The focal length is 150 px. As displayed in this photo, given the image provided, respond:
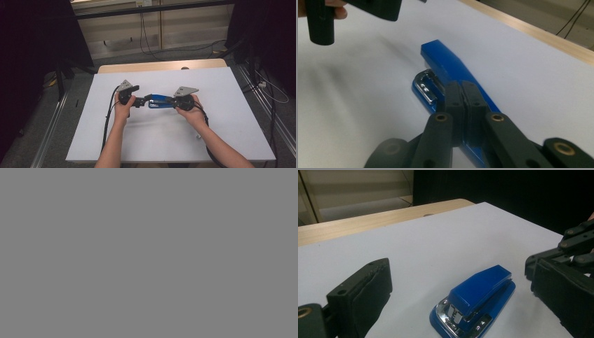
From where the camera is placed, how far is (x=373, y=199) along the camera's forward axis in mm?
1406

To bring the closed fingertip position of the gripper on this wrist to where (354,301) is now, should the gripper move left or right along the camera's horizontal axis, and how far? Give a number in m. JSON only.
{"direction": "left", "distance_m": 0.045}

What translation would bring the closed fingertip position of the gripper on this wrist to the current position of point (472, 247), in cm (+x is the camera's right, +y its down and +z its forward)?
(4.4, -2.0, 18.8)

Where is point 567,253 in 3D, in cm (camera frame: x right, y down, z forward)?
(13.2, -0.1, 16.3)

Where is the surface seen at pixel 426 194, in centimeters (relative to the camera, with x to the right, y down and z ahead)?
(-16.6, -51.5, 130.2)

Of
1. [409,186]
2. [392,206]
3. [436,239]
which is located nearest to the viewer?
[436,239]

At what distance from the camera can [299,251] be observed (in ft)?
0.689

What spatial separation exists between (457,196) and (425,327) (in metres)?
1.027

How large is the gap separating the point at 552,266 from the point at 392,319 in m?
0.154

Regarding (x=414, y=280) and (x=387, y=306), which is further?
(x=414, y=280)

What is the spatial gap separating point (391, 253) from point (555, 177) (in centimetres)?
76.0

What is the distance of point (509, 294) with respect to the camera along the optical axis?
210 millimetres

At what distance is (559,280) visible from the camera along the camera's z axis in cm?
7.2

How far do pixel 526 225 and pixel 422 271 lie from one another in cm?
37.2

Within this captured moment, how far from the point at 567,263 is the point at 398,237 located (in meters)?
0.251

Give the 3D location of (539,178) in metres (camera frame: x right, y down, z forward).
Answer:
(0.426, -0.345, 0.688)

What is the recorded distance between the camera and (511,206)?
807 mm

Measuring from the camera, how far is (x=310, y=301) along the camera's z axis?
0.160m

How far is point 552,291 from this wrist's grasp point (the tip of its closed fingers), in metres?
0.059

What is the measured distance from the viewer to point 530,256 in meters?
0.166

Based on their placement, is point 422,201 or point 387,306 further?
point 422,201

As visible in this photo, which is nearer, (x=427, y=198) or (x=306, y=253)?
(x=306, y=253)

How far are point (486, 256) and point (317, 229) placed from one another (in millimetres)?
330

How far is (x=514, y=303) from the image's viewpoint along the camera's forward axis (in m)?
0.209

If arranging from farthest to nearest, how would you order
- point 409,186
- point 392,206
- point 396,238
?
point 409,186 > point 392,206 > point 396,238

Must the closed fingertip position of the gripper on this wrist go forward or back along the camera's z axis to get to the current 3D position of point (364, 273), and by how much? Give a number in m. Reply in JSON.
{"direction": "back", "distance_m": 0.044}

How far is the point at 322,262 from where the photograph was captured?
20.4 centimetres
